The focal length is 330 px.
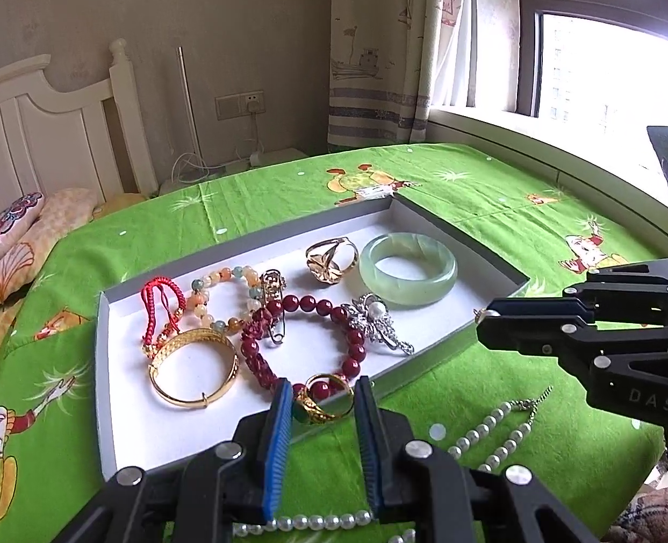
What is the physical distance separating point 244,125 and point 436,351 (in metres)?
1.145

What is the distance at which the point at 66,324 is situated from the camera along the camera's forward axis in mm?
237

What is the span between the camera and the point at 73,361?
0.202m

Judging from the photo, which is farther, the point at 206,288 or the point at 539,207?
the point at 539,207

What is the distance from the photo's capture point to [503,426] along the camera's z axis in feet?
0.516

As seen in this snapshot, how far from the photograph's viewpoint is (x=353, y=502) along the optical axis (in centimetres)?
13.0

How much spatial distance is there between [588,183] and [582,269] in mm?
265

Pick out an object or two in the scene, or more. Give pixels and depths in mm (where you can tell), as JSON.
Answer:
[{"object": "shallow grey tray", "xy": [438, 354], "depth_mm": 181}, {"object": "green stone", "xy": [303, 411]}]

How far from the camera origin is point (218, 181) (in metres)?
0.493

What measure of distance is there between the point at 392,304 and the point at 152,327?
0.552 ft

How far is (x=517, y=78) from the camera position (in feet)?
2.707

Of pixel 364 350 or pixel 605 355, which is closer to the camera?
pixel 605 355

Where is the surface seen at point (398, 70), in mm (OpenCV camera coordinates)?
(180, -565, 791)

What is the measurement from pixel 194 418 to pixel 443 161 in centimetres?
53.6

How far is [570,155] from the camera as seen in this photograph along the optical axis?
1.441 feet

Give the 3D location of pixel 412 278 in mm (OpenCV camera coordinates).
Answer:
(64, 5, 266)

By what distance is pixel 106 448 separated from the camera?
12.2cm

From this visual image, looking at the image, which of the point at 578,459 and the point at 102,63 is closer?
the point at 578,459
